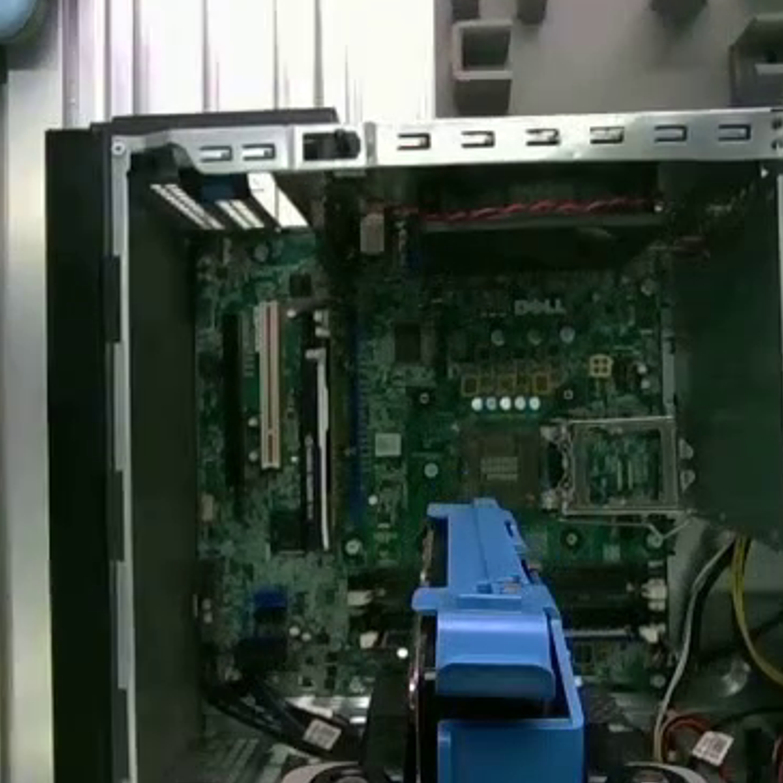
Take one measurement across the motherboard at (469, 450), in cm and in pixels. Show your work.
True size ~ 24.6 cm
Endpoints: (201, 453), (679, 448)
Apparent size = sqrt((679 - 201)**2 + (453 - 448)**2) = 478 px
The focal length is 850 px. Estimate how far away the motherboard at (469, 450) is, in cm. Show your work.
Depth = focal length * true size / apparent size = 850 * 24.6 / 478 = 43.7 cm
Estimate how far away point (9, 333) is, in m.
0.472
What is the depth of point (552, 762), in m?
0.126
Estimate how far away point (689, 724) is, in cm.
41.2
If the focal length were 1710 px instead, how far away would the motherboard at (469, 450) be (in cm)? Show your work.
Depth = focal length * true size / apparent size = 1710 * 24.6 / 478 = 88.0 cm
